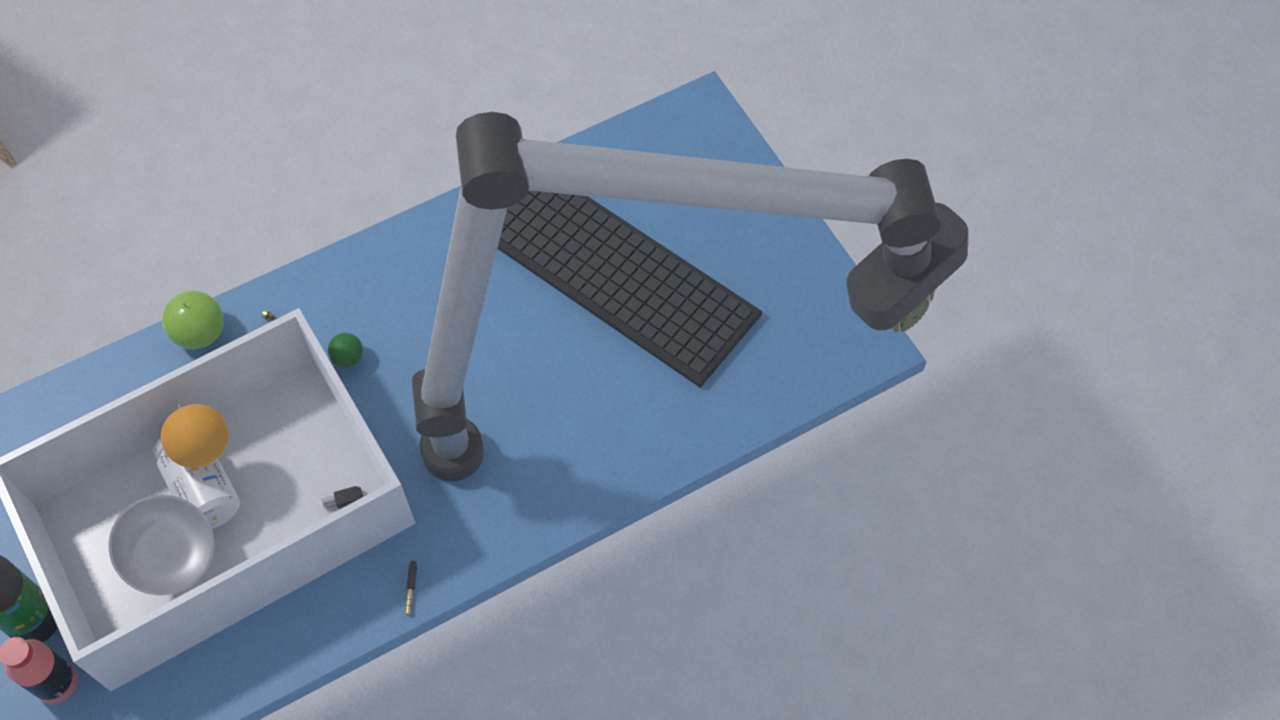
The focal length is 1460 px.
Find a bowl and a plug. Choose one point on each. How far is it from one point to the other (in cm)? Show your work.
Bowl: at (161, 545), depth ≈ 163.5 cm
Plug: at (343, 497), depth ≈ 170.8 cm
Offset in the image plane ≈ 19.5 cm
Depth offset = 170.8 - 163.5 = 7.3 cm
Total distance = √(offset in the image plane² + depth offset²) = √(19.5² + 7.3²) = 20.8 cm
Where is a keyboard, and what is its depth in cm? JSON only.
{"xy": [628, 281], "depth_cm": 184.0}
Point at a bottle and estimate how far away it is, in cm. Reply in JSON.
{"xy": [38, 669], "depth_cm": 153.4}
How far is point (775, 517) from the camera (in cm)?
254.0
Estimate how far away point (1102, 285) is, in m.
2.755
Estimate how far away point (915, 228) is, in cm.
132.8
